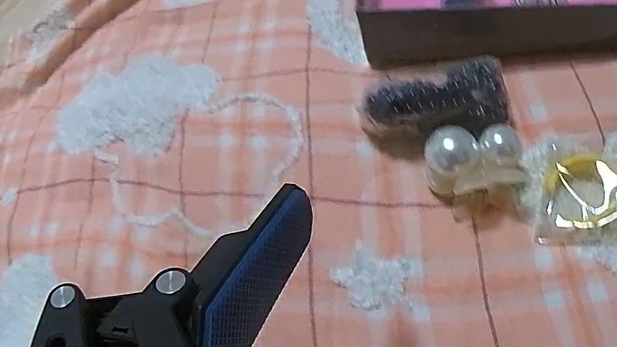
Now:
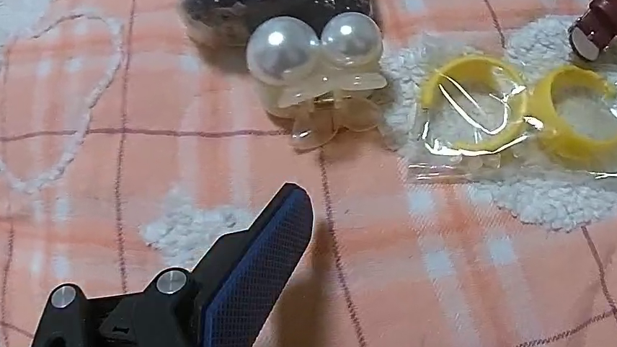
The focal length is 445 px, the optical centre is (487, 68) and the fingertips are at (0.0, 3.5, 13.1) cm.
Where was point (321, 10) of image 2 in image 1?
[475, 119]
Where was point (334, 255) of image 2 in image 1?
[482, 292]
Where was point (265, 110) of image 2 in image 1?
[430, 189]
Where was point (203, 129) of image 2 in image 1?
[380, 201]
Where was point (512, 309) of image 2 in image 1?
[601, 331]
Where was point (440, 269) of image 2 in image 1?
[555, 303]
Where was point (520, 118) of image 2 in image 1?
[615, 201]
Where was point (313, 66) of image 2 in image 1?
[475, 163]
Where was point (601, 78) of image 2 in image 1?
out of view
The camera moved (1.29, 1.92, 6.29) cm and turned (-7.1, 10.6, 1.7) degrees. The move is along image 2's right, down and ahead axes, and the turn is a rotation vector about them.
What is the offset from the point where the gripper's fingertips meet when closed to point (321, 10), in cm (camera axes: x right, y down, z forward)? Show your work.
In image 1: (475, 119)
Lens distortion: too large to triangulate
Depth ≈ 14.8 cm
Right of the camera ≈ -5.8 cm
Down from the camera ≈ -2.0 cm
Offset = (right, down, depth) - fingertips = (-5.8, -2.0, 14.8) - (0.0, 3.5, 13.1) = (-5.8, -5.5, 1.7) cm
Between the fingers? no
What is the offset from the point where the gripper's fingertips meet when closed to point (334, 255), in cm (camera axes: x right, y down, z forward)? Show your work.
In image 1: (482, 292)
Lens distortion: too large to triangulate
Depth ≈ 11.7 cm
Right of the camera ≈ -4.5 cm
Down from the camera ≈ 5.5 cm
Offset = (right, down, depth) - fingertips = (-4.5, 5.5, 11.7) - (0.0, 3.5, 13.1) = (-4.5, 2.0, -1.4) cm
Between the fingers? maybe
